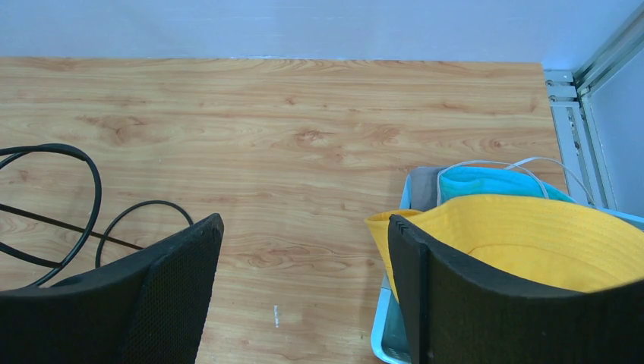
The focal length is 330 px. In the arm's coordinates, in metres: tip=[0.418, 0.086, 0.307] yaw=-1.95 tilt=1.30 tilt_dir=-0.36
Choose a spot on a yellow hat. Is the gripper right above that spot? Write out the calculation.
Yellow hat: pixel (531, 236)
Spot straight below the gripper: (331, 291)
Error right in the image: about 0.194 m
Error up in the image: about 0.035 m
Image right, in the arm's axes = (cos(yaw), sin(yaw)) = (cos(-1.95), sin(-1.95)) = (-0.370, -0.929)
Image up, in the arm's axes = (-sin(yaw), cos(yaw)) = (0.929, -0.370)
Move = error right * image right + error up * image up = 0.194 * (-0.370, -0.929) + 0.035 * (0.929, -0.370) = (-0.039, -0.193) m
Target = tip + move = (0.418, 0.086) + (-0.039, -0.193) = (0.379, -0.107) m
Length of the move = sqrt((-0.039)^2 + (-0.193)^2) = 0.197 m
Lined up (within 0.02 m)? 0.197 >= 0.02, so no
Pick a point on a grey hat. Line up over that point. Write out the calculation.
Grey hat: pixel (425, 186)
Spot straight below the gripper: (331, 291)
Error right in the image: about 0.103 m
Error up in the image: about 0.090 m
Image right, in the arm's axes = (cos(yaw), sin(yaw)) = (cos(-1.95), sin(-1.95)) = (-0.370, -0.929)
Image up, in the arm's axes = (-sin(yaw), cos(yaw)) = (0.929, -0.370)
Move = error right * image right + error up * image up = 0.103 * (-0.370, -0.929) + 0.090 * (0.929, -0.370) = (0.046, -0.129) m
Target = tip + move = (0.418, 0.086) + (0.046, -0.129) = (0.464, -0.043) m
Length of the move = sqrt(0.046^2 + (-0.129)^2) = 0.137 m
Lined up before the move (within 0.02 m)? 0.137 >= 0.02, so no
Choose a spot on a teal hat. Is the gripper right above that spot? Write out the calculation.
Teal hat: pixel (486, 183)
Spot straight below the gripper: (331, 291)
Error right in the image: about 0.157 m
Error up in the image: about 0.085 m
Image right, in the arm's axes = (cos(yaw), sin(yaw)) = (cos(-1.95), sin(-1.95)) = (-0.370, -0.929)
Image up, in the arm's axes = (-sin(yaw), cos(yaw)) = (0.929, -0.370)
Move = error right * image right + error up * image up = 0.157 * (-0.370, -0.929) + 0.085 * (0.929, -0.370) = (0.021, -0.177) m
Target = tip + move = (0.418, 0.086) + (0.021, -0.177) = (0.439, -0.091) m
Length of the move = sqrt(0.021^2 + (-0.177)^2) = 0.178 m
Lined up (within 0.02 m)? 0.178 >= 0.02, so no
